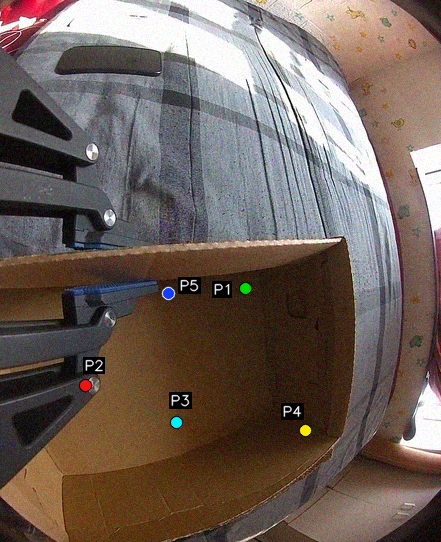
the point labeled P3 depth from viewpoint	18 cm
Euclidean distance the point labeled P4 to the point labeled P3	15 cm
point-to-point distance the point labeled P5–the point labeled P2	14 cm
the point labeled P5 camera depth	19 cm
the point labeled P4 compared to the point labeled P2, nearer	the point labeled P2
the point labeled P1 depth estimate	24 cm
